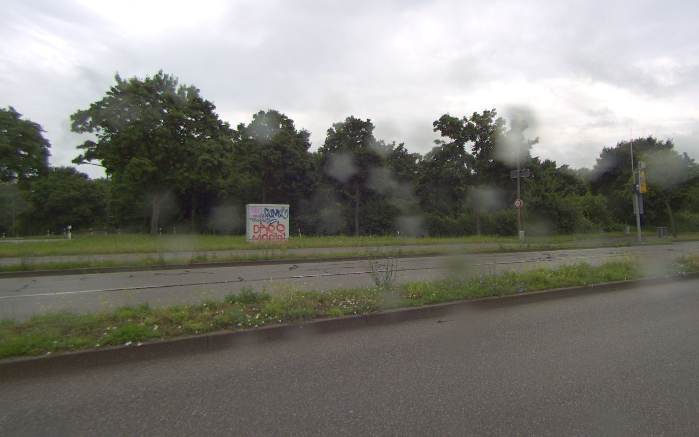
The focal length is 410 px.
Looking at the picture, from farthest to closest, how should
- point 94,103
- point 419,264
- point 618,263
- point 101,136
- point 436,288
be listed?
point 101,136 → point 94,103 → point 419,264 → point 618,263 → point 436,288

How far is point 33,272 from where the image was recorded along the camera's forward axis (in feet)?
35.4

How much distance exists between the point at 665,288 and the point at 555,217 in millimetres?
38987

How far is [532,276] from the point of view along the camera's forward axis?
7.80 meters

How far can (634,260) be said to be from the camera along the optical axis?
34.5 feet

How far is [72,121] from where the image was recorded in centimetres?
3304

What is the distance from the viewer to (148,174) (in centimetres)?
3550

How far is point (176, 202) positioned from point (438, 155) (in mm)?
36428

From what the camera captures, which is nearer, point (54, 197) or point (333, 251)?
point (333, 251)

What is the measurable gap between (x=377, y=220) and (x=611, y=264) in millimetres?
31812

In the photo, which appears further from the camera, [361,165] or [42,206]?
[42,206]

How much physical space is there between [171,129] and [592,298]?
37782 millimetres

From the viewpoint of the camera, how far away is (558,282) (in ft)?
25.3

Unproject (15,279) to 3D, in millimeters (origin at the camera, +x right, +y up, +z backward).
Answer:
(-7822, -1360, -9547)

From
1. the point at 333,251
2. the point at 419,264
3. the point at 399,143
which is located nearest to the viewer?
the point at 419,264

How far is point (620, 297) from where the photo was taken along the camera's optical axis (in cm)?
725

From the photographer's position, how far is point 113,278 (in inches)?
374

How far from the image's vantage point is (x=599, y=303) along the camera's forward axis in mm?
6623

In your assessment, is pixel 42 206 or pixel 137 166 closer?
pixel 137 166

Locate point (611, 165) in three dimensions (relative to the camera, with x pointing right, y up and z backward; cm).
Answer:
(3506, 679, -5422)

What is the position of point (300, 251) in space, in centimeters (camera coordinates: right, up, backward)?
(-183, -119, -1509)

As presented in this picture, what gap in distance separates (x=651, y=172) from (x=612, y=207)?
959 centimetres

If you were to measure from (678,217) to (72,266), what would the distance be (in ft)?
232
